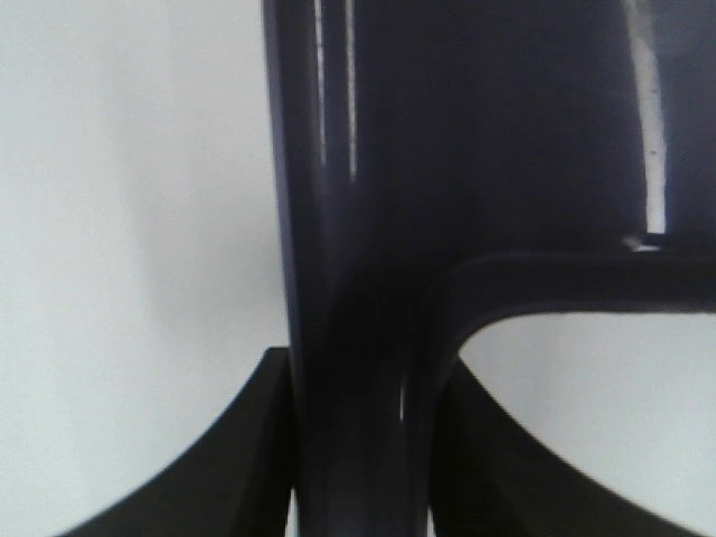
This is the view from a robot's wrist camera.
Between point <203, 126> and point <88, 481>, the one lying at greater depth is point <88, 481>.
